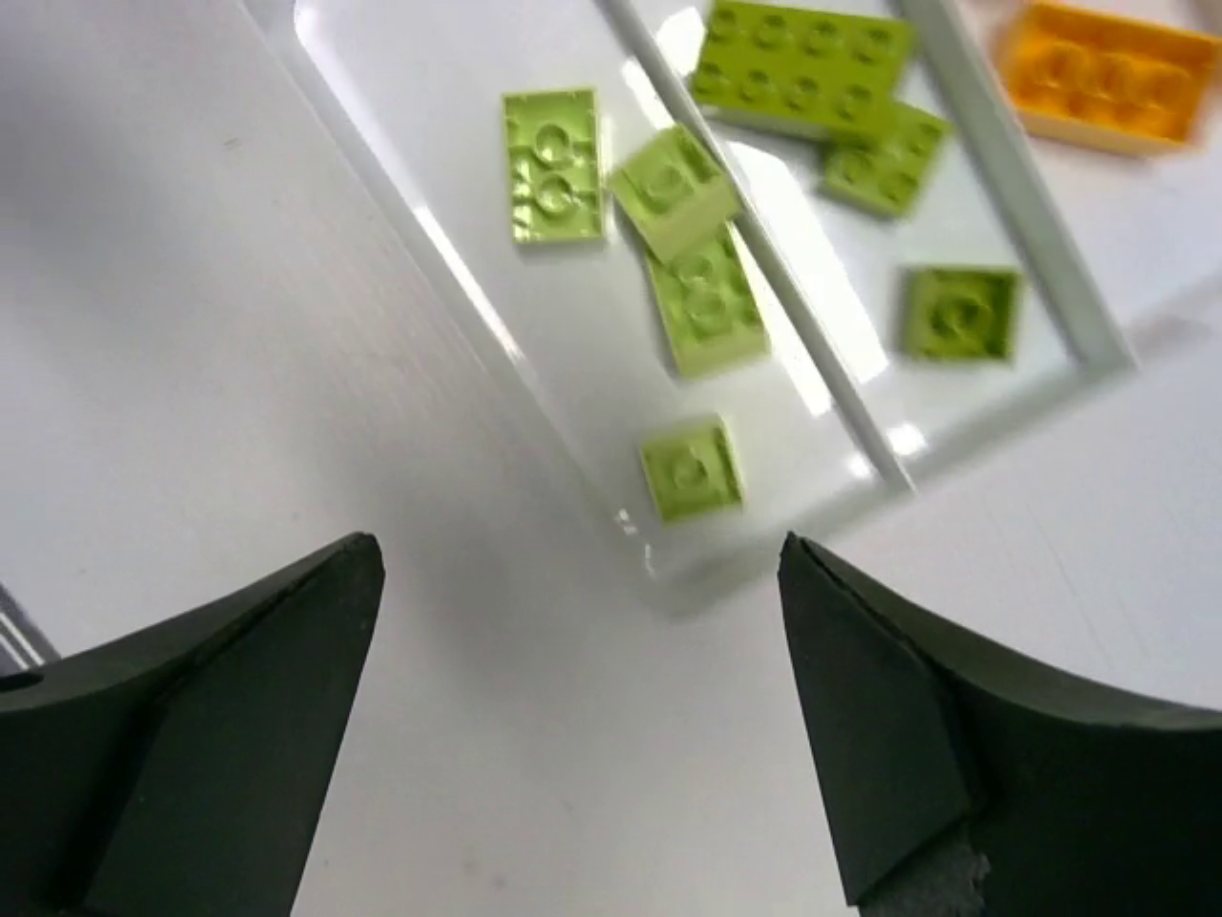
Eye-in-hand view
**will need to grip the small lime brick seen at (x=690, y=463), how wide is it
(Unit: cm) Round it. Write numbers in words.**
three centimetres

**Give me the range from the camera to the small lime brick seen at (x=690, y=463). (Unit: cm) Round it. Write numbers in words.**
twenty-seven centimetres

